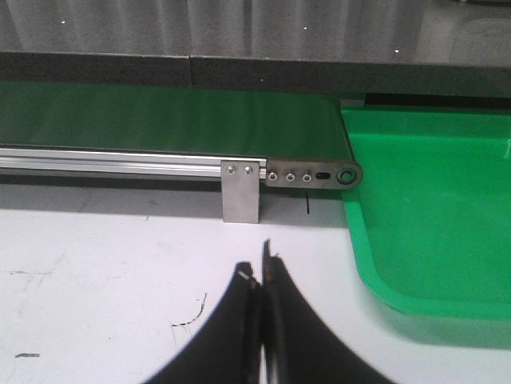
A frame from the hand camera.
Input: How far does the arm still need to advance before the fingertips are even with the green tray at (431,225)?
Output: Approx. 23.3 centimetres
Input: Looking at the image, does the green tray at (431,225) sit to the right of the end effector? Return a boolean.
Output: True
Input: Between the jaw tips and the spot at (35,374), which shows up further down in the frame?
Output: The spot at (35,374)
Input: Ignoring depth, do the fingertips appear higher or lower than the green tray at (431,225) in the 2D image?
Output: Lower
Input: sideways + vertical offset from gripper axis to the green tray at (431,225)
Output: Right: 16.1 centimetres and down: 9.5 centimetres
